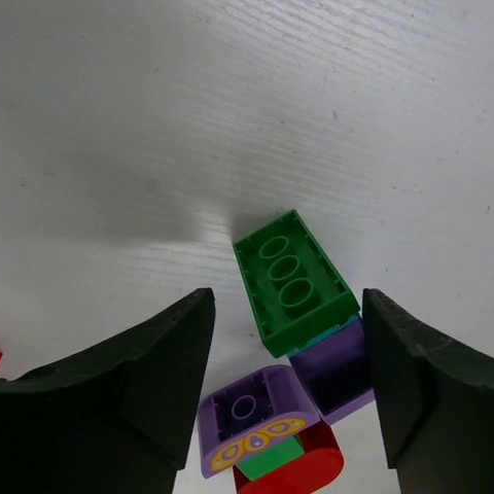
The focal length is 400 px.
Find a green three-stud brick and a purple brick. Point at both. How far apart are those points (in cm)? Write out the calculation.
Green three-stud brick: pixel (293, 281), depth ≈ 14.0 cm
Purple brick: pixel (331, 372), depth ≈ 15.2 cm
Difference in the image plane ≈ 3.8 cm
Depth difference = 15.2 - 14.0 = 1.2 cm
Distance = √(difference in the image plane² + depth difference²) = √(3.8² + 1.2²) = 4.0 cm
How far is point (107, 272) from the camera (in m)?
0.163
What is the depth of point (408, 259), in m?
0.206
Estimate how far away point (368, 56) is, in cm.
15.1
